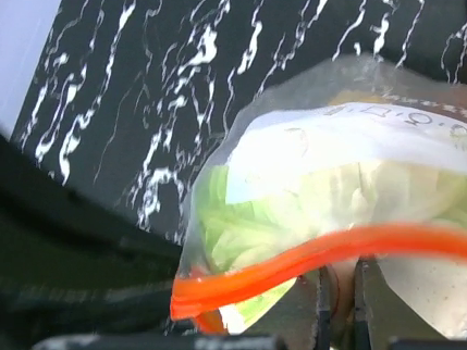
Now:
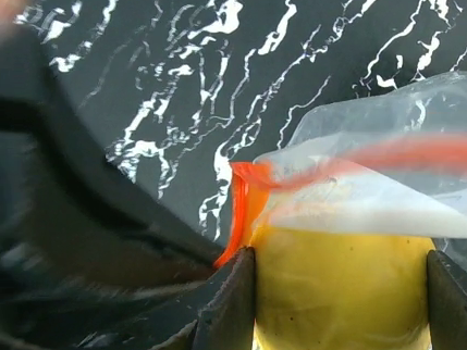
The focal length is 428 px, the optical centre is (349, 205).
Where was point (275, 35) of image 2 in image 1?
[249, 53]
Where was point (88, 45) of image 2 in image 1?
[98, 100]
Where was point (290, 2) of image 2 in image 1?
[255, 21]
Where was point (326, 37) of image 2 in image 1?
[291, 44]
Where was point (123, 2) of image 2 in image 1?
[120, 57]
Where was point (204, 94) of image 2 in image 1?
[200, 118]
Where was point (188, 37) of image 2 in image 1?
[178, 73]
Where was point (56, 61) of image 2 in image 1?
[77, 120]
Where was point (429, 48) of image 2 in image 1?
[380, 31]
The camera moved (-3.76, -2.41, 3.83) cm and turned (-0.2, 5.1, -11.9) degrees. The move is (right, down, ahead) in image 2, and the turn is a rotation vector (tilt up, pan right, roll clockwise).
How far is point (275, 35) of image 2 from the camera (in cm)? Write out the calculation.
In image 1: (249, 53)
Lens distortion: small
Without the rotation = (249, 53) rotated by (0.2, -5.1, 11.9) degrees = (243, 26)
Parallax in x = 243 - 275 = -32 px
Pixels from centre = 243 - 349 = -106 px
Depth = (focal length * move right - pixels from centre * move ahead) / parallax = (428 * (-3.76) - (-106) * 3.83) / (-32) = (-1609.28 - (-405.98)) / (-32) = -1203.3 / (-32) = 37.6 cm
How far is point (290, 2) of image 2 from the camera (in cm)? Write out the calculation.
In image 1: (255, 21)
Lens distortion: small
Without the rotation = (255, 21) rotated by (0.2, -5.1, 11.9) degrees = (256, -4)
Parallax in x = 256 - 290 = -34 px
Pixels from centre = 256 - 349 = -93 px
Depth = (focal length * move right - pixels from centre * move ahead) / parallax = (428 * (-3.76) - (-93) * 3.83) / (-34) = (-1609.28 - (-356.19)) / (-34) = -1253.09 / (-34) = 36.9 cm
